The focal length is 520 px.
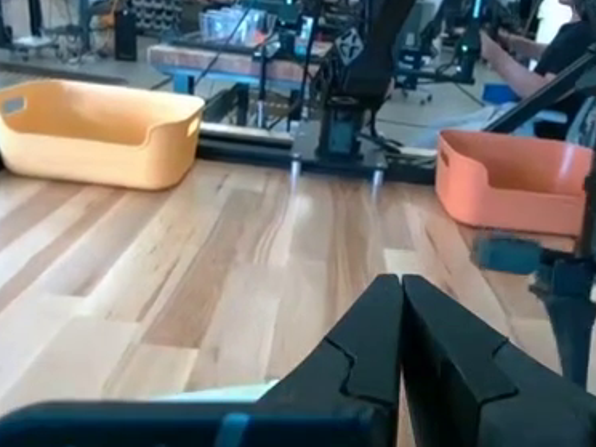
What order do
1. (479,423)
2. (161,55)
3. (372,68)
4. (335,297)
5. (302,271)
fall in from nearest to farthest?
1. (479,423)
2. (335,297)
3. (302,271)
4. (372,68)
5. (161,55)

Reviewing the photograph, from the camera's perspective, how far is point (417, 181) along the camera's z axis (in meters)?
0.674

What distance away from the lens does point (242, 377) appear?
318 millimetres

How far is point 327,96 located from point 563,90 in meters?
0.301

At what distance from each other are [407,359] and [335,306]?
310 millimetres

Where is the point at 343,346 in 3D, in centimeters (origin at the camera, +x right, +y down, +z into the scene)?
(0.7, 1.7, 7.2)

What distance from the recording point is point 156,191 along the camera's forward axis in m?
0.574

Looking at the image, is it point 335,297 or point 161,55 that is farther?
point 161,55

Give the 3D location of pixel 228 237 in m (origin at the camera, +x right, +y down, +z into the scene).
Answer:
(-0.062, 0.013, 0.488)

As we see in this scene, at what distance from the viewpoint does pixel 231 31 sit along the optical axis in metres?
1.879

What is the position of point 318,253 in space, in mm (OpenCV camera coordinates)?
(20, 27, 475)

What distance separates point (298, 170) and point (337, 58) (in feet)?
0.489

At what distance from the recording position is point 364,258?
1.547ft

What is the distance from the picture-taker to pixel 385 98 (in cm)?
65.7

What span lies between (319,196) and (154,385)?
336 millimetres

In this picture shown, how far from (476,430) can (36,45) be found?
206.74 inches

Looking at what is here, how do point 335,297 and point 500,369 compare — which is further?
point 335,297

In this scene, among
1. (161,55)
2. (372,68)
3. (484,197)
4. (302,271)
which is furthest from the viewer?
(161,55)

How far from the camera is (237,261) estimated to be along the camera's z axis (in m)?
0.448

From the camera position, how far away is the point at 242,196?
58.7cm

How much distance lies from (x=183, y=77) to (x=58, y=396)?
1.520m

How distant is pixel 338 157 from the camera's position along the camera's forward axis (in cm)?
67.4

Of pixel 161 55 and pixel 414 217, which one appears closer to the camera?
pixel 414 217
